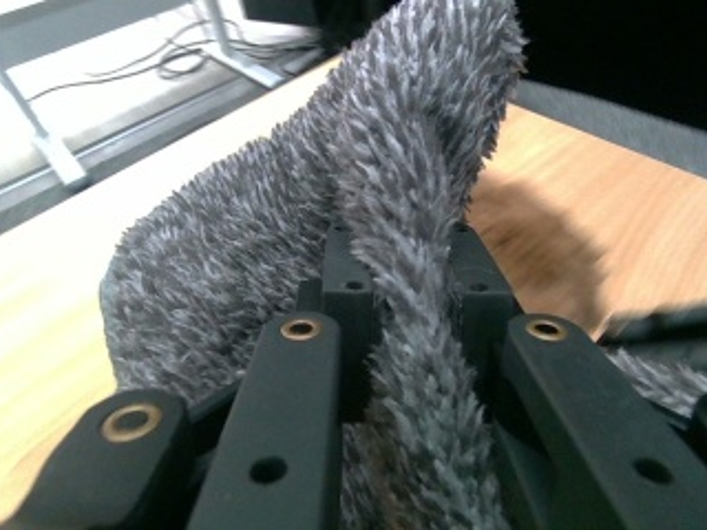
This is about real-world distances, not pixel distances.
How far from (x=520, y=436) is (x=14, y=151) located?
206.8 centimetres

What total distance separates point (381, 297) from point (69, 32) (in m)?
1.927

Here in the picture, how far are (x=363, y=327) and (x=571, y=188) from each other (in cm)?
34.3

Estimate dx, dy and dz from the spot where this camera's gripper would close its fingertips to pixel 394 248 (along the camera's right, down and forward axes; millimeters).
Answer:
(0, 1, -17)

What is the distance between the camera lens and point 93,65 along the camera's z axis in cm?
203.7

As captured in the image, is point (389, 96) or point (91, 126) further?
point (91, 126)

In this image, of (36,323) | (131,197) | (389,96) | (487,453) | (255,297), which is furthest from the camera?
(131,197)

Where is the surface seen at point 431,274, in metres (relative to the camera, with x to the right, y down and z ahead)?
(0.014, 0.002, 0.086)

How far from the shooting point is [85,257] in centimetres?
38.2

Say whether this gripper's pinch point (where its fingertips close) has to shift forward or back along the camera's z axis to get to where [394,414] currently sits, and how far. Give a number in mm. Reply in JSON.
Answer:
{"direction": "back", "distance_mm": 30}

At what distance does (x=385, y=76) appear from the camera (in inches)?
4.24

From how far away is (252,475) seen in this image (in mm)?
52

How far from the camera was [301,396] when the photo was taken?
63 millimetres

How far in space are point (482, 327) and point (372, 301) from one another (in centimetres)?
2.0

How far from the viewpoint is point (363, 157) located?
0.330 feet

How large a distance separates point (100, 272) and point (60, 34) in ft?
5.286

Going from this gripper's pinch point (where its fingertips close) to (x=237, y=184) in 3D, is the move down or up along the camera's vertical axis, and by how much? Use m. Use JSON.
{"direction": "up", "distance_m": 0.022}

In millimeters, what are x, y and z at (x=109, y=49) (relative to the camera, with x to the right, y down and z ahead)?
(-1030, -911, 2042)

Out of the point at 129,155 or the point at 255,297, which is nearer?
the point at 255,297

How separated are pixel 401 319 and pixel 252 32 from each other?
2.308 metres

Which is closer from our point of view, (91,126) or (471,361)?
(471,361)

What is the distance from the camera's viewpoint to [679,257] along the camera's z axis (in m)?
0.318

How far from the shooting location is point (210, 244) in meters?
0.147

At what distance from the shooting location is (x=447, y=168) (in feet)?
0.345

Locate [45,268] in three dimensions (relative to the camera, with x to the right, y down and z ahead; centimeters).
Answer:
(-24.0, 0.3, 37.9)

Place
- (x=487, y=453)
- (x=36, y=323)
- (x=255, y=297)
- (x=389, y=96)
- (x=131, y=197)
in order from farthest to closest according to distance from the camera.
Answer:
(x=131, y=197), (x=36, y=323), (x=255, y=297), (x=389, y=96), (x=487, y=453)

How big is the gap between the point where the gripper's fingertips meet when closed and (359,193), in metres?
0.014
